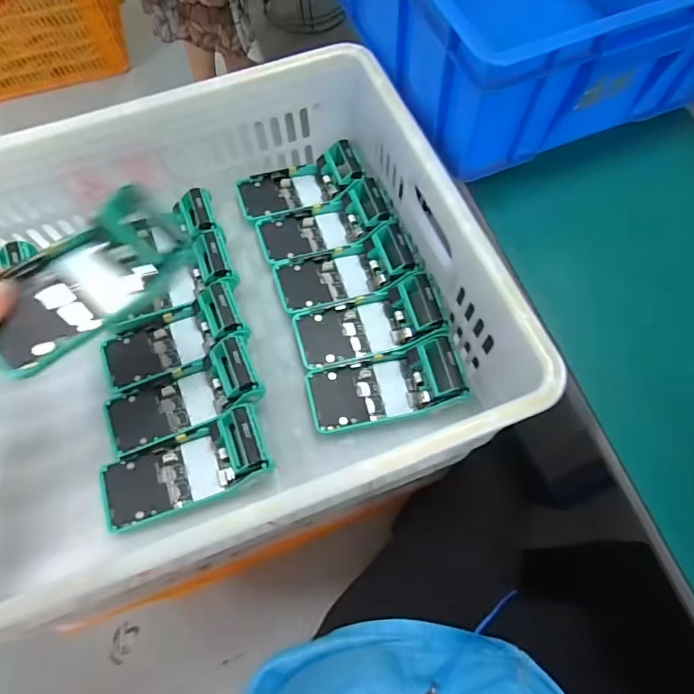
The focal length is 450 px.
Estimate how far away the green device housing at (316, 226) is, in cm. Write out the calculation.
Opposite edges: (265, 251), (385, 199)
Physical size ≈ 16.7 cm
Size in the image = √((385 − 265)² + (251 − 199)²) = 131 px
Depth = focal length × physical size ÷ size in the image = 450 × 16.7 ÷ 131 = 57.4 cm
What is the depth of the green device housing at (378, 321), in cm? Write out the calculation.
Opposite edges: (299, 350), (437, 298)
Physical size ≈ 16.8 cm
Size in the image = √((437 − 299)² + (350 − 298)²) = 147 px
Depth = focal length × physical size ÷ size in the image = 450 × 16.8 ÷ 147 = 51.4 cm
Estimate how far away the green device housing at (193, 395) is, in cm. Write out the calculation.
Opposite edges: (112, 435), (251, 364)
Physical size ≈ 17.0 cm
Size in the image = √((251 − 112)² + (435 − 364)²) = 156 px
Depth = focal length × physical size ÷ size in the image = 450 × 17.0 ÷ 156 = 49.0 cm
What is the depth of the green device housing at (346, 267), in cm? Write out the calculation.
Opposite edges: (281, 298), (411, 245)
Physical size ≈ 17.0 cm
Size in the image = √((411 − 281)² + (298 − 245)²) = 140 px
Depth = focal length × physical size ÷ size in the image = 450 × 17.0 ÷ 140 = 54.6 cm
